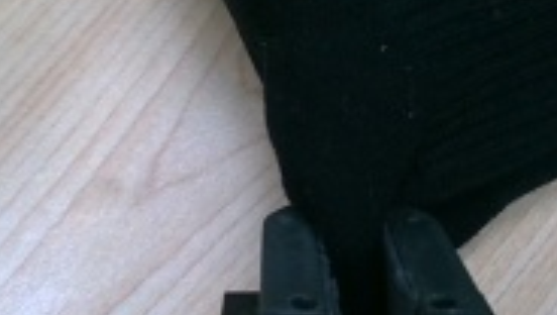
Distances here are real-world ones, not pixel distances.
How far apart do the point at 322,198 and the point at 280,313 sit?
23mm

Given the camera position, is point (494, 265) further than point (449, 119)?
Yes

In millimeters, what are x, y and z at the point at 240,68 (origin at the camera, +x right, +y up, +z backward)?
(-8, 19, -142)

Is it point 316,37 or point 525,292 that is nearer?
point 316,37

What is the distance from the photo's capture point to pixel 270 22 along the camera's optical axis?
0.104 meters

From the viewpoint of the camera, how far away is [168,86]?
5.48 inches

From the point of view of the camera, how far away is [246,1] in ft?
0.354

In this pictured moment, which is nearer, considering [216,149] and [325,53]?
[325,53]

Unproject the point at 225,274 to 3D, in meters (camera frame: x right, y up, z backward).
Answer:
(-0.011, -0.023, -0.130)

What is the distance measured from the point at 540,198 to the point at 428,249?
0.068m

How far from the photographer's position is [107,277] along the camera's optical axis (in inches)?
5.03

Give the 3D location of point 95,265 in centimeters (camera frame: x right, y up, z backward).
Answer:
(-3.6, -2.1, -12.8)

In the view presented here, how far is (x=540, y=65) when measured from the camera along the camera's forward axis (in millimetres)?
116

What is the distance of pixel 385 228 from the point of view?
0.293 feet

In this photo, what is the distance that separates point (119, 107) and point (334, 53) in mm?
55

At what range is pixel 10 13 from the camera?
140mm

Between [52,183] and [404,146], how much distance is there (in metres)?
0.072

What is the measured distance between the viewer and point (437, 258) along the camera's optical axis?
0.264 ft

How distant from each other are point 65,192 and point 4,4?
0.043 m

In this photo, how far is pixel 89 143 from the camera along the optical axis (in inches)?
5.30
